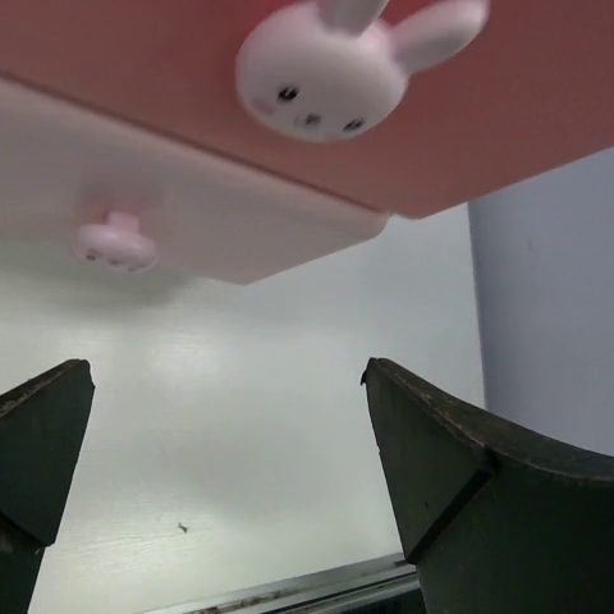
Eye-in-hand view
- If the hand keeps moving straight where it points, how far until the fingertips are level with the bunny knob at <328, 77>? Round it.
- Still 7 centimeters.
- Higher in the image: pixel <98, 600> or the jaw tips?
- In the image, the jaw tips appear higher than pixel <98, 600>.
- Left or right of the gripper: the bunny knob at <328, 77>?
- Looks like right.
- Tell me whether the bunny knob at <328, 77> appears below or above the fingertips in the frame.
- In the frame, the bunny knob at <328, 77> is above the fingertips.
